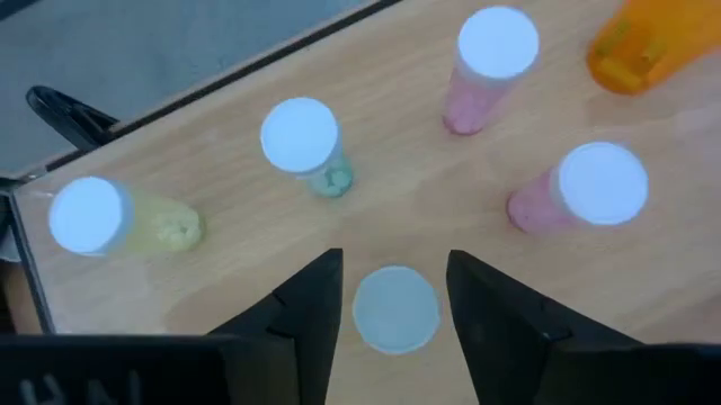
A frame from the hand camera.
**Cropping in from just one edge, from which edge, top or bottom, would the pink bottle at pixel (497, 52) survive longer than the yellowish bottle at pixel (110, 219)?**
bottom

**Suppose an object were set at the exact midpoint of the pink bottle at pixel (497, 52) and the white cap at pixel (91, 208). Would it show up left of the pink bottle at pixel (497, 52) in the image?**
yes

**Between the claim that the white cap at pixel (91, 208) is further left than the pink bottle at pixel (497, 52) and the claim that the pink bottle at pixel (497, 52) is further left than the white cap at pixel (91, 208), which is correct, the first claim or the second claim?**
the first claim

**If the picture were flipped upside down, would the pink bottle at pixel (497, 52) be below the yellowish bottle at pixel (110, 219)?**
yes

